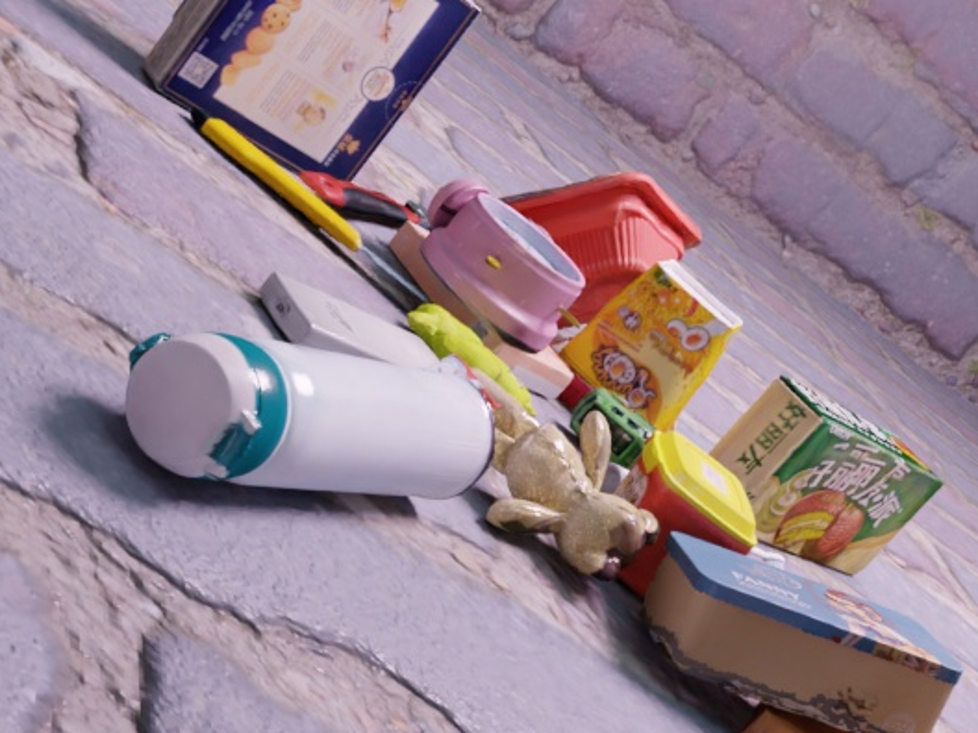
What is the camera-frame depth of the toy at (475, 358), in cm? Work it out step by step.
Edges: (407, 313), (532, 405)
Actual span parallel to the image plane: about 10.1 cm
Span in the image = sqrt((532 - 407)^2 + (405 - 313)^2) = 155 px
Focal length: about 1700 px
Depth = focal length * actual span / span in the image = 1700 * 10.1 / 155 = 110.8 cm
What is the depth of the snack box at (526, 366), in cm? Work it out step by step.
Edges: (391, 235), (567, 393)
Actual span parallel to the image plane: about 17.4 cm
Span in the image = sqrt((567 - 391)^2 + (393 - 235)^2) = 237 px
Depth = focal length * actual span / span in the image = 1700 * 17.4 / 237 = 124.8 cm
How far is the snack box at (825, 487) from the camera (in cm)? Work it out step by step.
Edges: (741, 414), (885, 546)
Actual span parallel to the image plane: about 15.8 cm
Span in the image = sqrt((885 - 741)^2 + (546 - 414)^2) = 195 px
Depth = focal length * actual span / span in the image = 1700 * 15.8 / 195 = 137.7 cm
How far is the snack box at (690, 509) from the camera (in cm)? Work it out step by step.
Edges: (647, 441), (647, 590)
Actual span parallel to the image plane: about 9.0 cm
Span in the image = 590 - 441 = 149 px
Depth = focal length * actual span / span in the image = 1700 * 9.0 / 149 = 102.7 cm
